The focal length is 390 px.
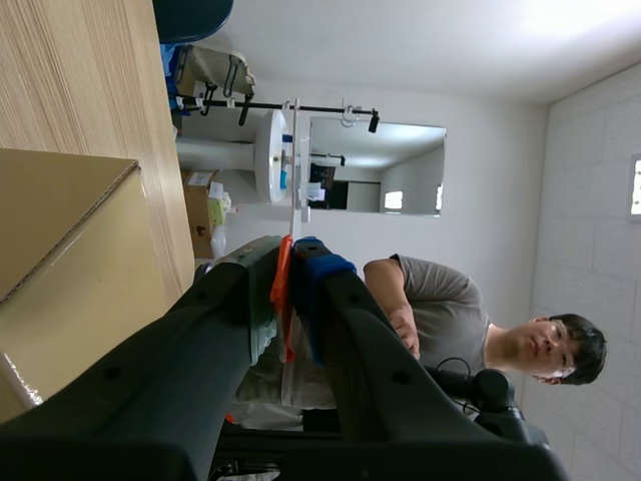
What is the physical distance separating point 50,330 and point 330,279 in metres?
0.094

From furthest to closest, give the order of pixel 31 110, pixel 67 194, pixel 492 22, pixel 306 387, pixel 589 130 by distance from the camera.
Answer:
pixel 589 130 > pixel 492 22 > pixel 306 387 > pixel 31 110 > pixel 67 194

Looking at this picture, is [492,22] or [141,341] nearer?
[141,341]

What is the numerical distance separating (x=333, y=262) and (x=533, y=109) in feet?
9.137

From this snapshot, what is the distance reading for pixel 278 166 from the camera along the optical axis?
234.2 centimetres

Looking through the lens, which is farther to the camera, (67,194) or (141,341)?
(67,194)

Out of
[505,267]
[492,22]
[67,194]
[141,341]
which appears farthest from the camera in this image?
[505,267]

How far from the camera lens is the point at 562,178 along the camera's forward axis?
7.515 ft

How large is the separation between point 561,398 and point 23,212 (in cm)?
270.8

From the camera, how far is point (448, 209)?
2.505 m

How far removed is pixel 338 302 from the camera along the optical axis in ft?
0.295

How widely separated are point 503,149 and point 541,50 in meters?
0.739

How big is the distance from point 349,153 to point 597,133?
4.738ft

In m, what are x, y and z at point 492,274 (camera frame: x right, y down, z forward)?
(1.072, 0.232, 2.527)

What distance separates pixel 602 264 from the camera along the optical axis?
77.91 inches

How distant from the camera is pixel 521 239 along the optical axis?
2.502 meters

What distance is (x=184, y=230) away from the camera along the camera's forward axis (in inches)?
22.83

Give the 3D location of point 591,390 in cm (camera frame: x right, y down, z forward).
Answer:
(137.9, 79.3, 201.3)

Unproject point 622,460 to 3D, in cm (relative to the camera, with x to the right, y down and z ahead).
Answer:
(139.7, 105.0, 182.7)

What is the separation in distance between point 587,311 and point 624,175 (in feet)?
2.358

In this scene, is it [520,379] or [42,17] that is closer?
[42,17]

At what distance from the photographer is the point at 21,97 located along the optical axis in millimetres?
246

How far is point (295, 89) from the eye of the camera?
7.984ft
